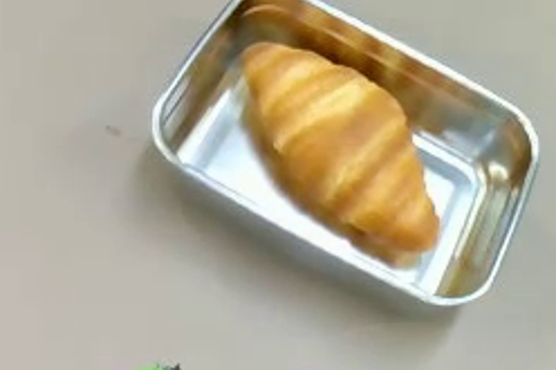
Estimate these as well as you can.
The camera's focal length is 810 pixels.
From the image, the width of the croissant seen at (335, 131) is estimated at 7.1cm.
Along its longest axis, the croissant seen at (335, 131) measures 10.8cm.
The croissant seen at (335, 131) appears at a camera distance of 41.7cm.
